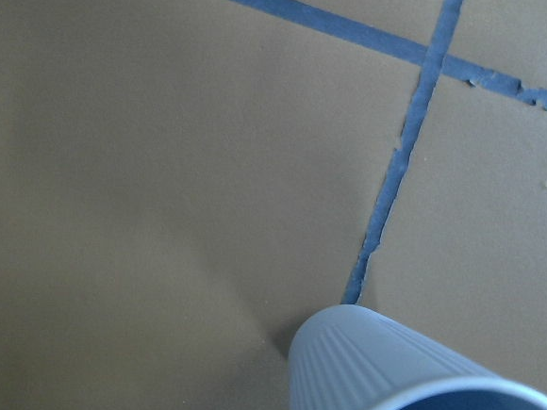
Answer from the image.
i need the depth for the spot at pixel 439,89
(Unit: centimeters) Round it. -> 22 centimeters
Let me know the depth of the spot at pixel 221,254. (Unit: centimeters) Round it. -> 22 centimeters
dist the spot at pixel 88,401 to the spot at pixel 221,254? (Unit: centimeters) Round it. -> 11 centimeters
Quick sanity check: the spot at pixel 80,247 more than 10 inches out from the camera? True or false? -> false
